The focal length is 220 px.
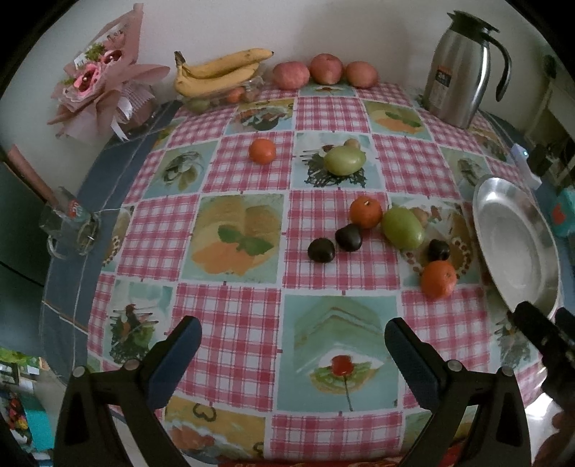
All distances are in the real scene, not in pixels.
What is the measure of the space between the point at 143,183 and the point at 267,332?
0.322 m

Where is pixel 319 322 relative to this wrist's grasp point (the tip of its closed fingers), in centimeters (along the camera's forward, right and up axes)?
(6.9, 2.7, -3.1)

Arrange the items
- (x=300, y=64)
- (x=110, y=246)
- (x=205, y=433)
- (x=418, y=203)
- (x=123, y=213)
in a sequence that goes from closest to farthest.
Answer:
(x=205, y=433)
(x=418, y=203)
(x=110, y=246)
(x=123, y=213)
(x=300, y=64)

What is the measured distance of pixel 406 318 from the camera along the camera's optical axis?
0.192 meters

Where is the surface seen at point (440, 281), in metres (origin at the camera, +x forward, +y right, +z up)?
(0.174, 0.141, -0.027)

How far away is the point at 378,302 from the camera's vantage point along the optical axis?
0.664 feet

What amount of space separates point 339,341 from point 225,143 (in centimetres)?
32.6

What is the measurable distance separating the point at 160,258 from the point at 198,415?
0.624 ft

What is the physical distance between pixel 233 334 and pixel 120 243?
0.233 m

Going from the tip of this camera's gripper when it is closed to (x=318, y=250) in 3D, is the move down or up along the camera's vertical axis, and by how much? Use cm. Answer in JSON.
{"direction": "up", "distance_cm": 3.7}

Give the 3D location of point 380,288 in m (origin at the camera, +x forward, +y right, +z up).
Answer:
(0.208, 0.090, -0.036)

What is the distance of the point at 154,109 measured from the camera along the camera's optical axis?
41.2cm

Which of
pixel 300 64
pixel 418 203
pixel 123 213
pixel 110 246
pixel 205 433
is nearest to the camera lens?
pixel 205 433

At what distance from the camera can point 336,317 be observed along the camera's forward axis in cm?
20.0

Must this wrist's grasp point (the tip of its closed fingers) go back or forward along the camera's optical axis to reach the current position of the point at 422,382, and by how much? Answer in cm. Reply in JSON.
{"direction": "back", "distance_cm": 6.8}

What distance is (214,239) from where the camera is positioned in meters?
0.248

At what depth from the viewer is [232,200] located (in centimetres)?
26.7

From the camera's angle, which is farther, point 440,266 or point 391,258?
point 391,258

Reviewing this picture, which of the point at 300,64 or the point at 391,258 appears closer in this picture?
the point at 391,258

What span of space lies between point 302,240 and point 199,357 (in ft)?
0.543

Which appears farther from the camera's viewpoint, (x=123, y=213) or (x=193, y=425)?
(x=123, y=213)

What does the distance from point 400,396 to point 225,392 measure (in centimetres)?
16.7

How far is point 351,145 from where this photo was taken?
263mm

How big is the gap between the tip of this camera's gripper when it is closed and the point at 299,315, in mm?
78

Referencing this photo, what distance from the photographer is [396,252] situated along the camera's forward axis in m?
0.221

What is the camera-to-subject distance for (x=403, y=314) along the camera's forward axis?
7.65 inches

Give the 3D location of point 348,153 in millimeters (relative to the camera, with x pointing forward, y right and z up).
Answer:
(241, 69, 119)
